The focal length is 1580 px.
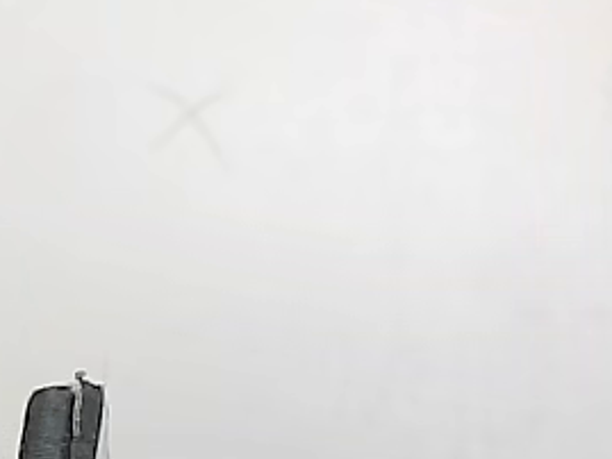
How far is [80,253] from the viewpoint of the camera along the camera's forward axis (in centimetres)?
23.2

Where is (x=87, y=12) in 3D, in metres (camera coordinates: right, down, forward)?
(-0.035, -0.034, 0.247)

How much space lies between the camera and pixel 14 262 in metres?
0.230

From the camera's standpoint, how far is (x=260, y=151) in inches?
9.52

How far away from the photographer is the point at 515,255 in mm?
241

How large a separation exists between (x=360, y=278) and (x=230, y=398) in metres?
0.027

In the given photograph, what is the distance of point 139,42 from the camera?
0.246m

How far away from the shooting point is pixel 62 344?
22.7 centimetres

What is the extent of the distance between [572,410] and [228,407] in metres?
0.052

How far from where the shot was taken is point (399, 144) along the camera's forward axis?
245mm

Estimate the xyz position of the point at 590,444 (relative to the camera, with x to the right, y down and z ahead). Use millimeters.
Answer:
(43, 33, 231)

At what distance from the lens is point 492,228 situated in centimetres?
24.2

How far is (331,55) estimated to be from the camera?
0.249 meters

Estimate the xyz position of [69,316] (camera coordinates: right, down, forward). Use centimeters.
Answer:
(-3.4, 1.3, 22.8)

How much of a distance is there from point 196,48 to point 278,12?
0.049 ft

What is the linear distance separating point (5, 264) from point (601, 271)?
0.091 m

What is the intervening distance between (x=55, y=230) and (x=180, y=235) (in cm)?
1.9

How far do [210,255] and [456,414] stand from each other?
4.4 centimetres
